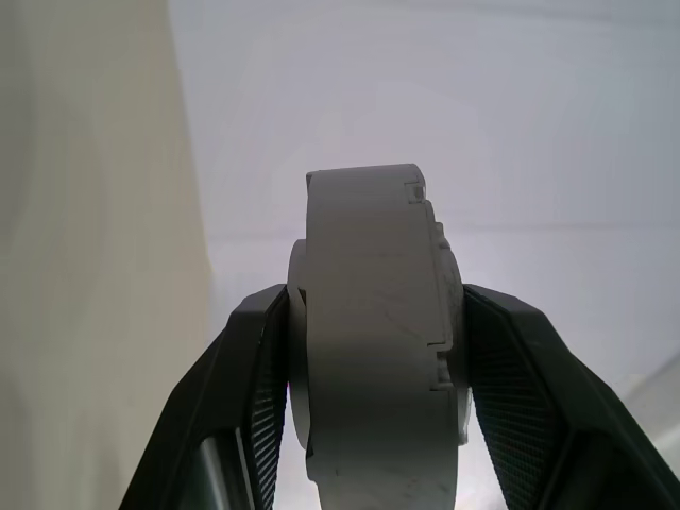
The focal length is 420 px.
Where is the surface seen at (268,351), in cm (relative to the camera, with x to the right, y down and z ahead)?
(-1.3, 1.7, 7.5)

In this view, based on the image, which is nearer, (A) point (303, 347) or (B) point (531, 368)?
(B) point (531, 368)

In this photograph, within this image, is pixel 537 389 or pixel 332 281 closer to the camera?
pixel 537 389

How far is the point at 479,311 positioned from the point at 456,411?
2.0cm

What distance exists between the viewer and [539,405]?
0.207ft

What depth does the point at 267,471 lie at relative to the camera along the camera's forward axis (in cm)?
7.6

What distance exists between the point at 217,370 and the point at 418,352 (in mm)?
36

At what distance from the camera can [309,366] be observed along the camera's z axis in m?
0.079

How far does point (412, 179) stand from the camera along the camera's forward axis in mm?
105

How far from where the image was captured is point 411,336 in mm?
79

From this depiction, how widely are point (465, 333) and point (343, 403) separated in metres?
0.030

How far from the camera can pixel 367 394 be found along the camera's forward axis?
7.9 cm

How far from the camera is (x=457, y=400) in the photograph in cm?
7.7

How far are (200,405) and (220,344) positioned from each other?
0.038 ft

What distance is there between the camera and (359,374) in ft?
0.258

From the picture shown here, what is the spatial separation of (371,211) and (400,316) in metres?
0.028

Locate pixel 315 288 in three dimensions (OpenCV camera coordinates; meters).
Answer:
(-0.005, 0.006, 0.086)

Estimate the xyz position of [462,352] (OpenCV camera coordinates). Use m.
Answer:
(0.026, 0.020, 0.087)

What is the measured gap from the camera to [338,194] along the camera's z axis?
10.4 centimetres

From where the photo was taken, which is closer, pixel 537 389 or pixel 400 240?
pixel 537 389

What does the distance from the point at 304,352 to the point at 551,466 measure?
0.159 feet
